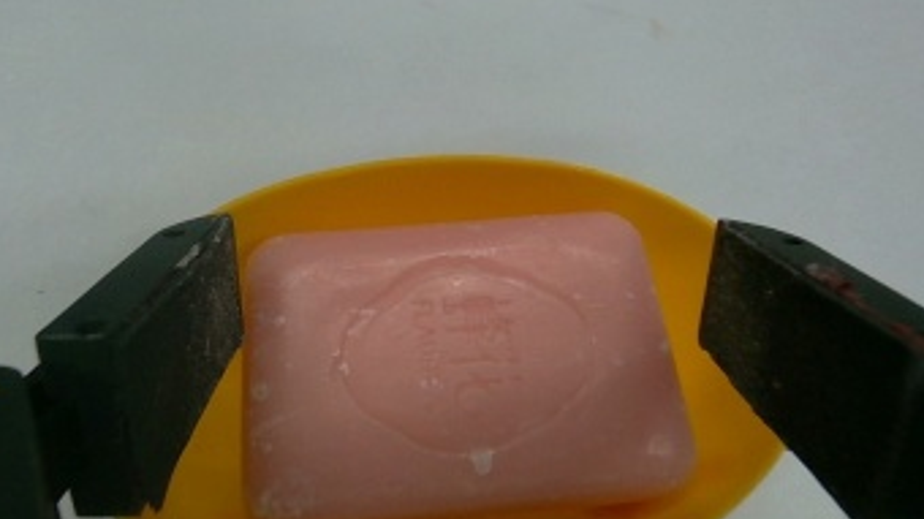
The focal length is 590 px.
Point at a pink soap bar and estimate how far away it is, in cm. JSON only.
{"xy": [463, 387], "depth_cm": 9.8}
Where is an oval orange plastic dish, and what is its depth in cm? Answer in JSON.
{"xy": [438, 188], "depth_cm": 11.9}
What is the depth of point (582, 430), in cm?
9.7
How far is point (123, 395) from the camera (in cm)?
6.2
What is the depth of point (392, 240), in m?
0.109
